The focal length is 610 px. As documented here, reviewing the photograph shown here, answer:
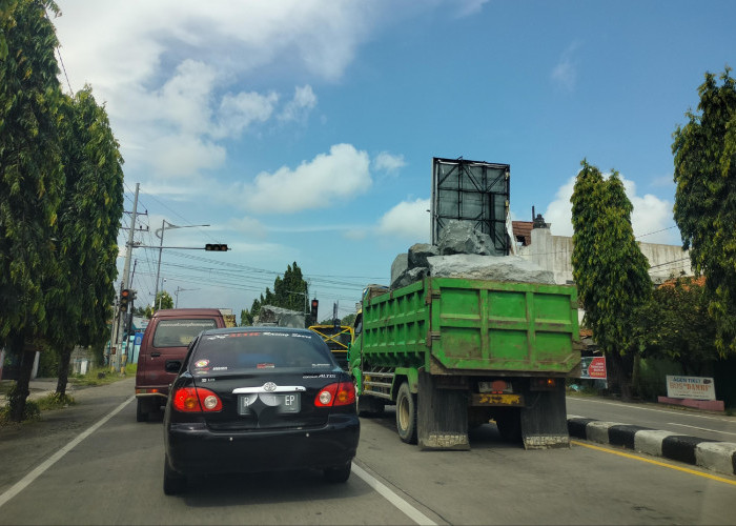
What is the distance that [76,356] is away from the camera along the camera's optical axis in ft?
180

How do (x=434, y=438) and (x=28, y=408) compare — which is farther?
(x=28, y=408)

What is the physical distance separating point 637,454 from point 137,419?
30.7 ft

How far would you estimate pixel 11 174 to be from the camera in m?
8.82

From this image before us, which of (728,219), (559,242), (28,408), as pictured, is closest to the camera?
(28,408)

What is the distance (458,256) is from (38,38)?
23.8ft

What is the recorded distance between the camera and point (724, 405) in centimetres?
2194

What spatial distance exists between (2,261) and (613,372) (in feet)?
77.2

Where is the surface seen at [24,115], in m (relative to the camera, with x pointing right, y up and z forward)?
(-5.13, 2.21, 9.08)

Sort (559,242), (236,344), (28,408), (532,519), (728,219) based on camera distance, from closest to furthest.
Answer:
(532,519) < (236,344) < (28,408) < (728,219) < (559,242)

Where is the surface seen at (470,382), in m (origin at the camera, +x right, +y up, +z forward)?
(1.43, -1.67, 8.49)

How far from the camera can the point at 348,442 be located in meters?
5.60

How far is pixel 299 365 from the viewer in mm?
5914

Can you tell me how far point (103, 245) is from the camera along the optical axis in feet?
48.4

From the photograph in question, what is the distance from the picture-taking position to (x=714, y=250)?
64.5 feet

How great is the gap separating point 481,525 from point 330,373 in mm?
1886

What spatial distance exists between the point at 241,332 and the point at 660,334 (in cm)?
1945

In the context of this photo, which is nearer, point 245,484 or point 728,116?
point 245,484

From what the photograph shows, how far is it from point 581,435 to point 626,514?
5.33 metres

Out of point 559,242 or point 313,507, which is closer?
point 313,507

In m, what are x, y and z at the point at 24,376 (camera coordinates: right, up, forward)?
(-7.07, -2.33, 12.52)

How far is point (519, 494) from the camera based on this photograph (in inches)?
229

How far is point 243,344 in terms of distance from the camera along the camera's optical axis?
20.2 ft
